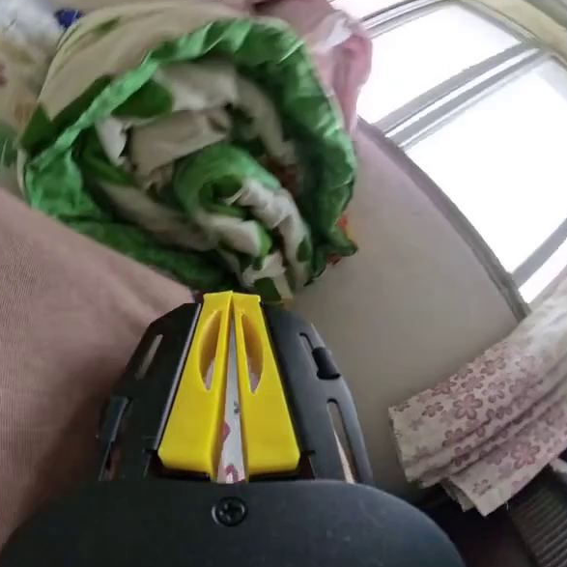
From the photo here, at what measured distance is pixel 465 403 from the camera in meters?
0.731

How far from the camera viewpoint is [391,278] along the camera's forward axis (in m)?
1.045

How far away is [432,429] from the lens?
0.742 meters

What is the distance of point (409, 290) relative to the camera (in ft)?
3.311

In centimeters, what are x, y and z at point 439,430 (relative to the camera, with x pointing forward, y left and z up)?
(72.5, -51.5, -44.2)

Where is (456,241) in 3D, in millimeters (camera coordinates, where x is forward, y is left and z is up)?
(956, -670, 166)

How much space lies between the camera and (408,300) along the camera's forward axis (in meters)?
1.003

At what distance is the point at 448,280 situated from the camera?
94.7 centimetres

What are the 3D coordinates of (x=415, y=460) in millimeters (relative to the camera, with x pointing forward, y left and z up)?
(706, -440, -533)

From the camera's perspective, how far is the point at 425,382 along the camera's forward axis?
90.9 cm

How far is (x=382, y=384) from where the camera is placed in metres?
0.976

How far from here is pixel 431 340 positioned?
934 millimetres
